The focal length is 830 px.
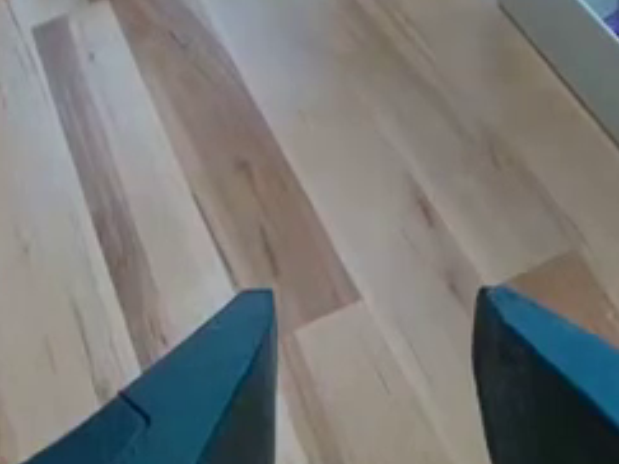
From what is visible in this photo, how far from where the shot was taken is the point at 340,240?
1.107ft

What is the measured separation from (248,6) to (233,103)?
6.7 cm

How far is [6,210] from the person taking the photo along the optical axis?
1.213ft

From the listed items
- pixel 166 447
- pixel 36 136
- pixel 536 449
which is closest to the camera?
pixel 166 447

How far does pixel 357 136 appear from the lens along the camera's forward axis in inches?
14.39

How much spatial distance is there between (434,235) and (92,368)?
0.14 m

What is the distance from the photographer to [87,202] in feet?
1.20

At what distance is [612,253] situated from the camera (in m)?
0.32

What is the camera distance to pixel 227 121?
1.252 ft

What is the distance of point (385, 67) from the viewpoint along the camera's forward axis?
386 millimetres

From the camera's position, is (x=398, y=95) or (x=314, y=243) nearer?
(x=314, y=243)

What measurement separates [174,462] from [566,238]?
0.28 meters

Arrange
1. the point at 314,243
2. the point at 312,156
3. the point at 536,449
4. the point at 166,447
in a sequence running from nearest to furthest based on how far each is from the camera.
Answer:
the point at 166,447 < the point at 536,449 < the point at 314,243 < the point at 312,156

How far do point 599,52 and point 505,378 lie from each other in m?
0.26

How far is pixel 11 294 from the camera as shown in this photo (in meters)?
0.34

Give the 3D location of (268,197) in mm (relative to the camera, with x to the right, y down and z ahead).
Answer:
(-17, -15, 354)

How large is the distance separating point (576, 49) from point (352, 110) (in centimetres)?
10.0

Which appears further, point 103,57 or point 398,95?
point 103,57

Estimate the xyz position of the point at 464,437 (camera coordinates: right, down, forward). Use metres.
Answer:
(0.053, 0.070, 0.288)

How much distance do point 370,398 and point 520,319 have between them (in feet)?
0.69

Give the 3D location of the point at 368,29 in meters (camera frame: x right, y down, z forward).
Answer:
(0.029, -0.100, 0.402)

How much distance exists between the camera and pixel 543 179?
340 mm

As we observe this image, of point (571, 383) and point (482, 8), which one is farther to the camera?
point (482, 8)
